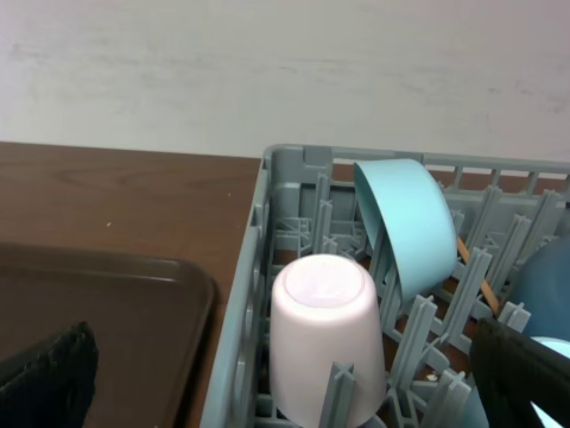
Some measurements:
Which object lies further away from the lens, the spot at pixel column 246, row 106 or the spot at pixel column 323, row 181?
The farther one is the spot at pixel column 246, row 106.
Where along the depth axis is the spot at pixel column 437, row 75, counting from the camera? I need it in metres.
0.546 m or so.
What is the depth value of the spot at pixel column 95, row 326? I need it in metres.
Its depth is about 0.308 m.
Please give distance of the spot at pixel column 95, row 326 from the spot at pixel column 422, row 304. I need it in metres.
Approximately 0.251 m.
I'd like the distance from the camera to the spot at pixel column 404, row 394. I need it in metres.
I'd estimate 0.256 m.
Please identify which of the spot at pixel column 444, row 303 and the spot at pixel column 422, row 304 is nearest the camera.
The spot at pixel column 422, row 304, it seems.
